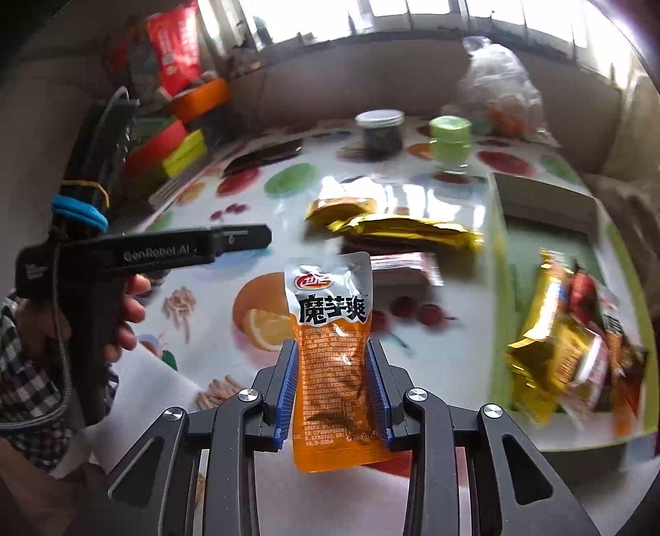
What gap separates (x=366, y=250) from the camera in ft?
0.723

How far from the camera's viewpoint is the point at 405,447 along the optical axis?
6.5 centimetres

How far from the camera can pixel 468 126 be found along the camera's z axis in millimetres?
239

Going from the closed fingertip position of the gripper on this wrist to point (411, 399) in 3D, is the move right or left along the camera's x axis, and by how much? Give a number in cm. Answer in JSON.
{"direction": "right", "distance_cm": 2.6}

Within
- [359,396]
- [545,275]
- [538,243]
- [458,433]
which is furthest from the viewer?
[538,243]

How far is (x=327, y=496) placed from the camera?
0.101 meters

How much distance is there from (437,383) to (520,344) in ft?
0.186

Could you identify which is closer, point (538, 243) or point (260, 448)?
point (260, 448)

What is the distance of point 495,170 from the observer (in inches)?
10.54

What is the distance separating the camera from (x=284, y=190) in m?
0.329

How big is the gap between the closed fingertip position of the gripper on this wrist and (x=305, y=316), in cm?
2.3

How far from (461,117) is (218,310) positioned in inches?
20.10

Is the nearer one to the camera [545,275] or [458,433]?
[458,433]

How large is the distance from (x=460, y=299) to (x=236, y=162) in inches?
18.81

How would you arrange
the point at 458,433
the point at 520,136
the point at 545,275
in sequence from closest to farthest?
the point at 458,433 < the point at 545,275 < the point at 520,136

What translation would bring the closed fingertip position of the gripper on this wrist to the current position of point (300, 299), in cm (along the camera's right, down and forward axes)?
(-1.7, -2.6, 1.1)

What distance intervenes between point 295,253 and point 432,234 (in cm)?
12.6

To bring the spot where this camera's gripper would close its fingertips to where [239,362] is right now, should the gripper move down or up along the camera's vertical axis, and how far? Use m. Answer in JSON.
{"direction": "down", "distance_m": 0.025}

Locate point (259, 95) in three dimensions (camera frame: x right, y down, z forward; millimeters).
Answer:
(-194, -516, 549)

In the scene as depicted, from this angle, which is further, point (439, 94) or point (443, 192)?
point (439, 94)

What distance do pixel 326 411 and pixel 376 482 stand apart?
0.054 m

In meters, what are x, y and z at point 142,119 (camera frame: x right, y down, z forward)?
(-0.513, -0.443, 0.445)

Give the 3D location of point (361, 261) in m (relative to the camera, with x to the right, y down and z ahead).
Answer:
(0.019, -0.012, 0.152)

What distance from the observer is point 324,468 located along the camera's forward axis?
9.3 cm

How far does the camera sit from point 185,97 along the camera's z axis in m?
0.439

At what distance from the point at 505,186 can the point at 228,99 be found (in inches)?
28.86

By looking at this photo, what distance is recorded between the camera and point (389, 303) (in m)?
0.180
